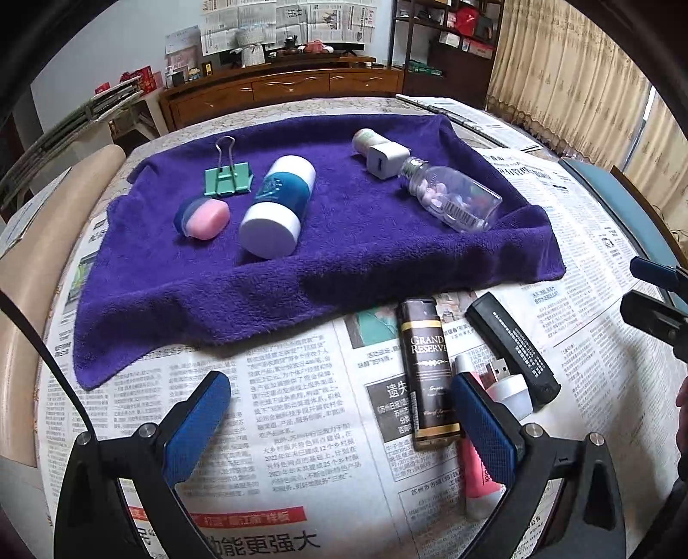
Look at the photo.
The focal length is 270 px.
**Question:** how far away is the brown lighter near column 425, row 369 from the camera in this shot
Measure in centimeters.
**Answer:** 12.0 cm

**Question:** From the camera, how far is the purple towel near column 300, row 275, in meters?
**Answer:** 0.118 m

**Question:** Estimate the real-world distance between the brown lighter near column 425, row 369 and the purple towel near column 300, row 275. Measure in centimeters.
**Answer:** 7.4 cm

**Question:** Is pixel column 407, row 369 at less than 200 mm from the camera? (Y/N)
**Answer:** Y

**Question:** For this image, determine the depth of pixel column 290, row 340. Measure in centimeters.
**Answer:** 13.7 cm

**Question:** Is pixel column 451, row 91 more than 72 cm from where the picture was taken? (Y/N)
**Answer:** Y

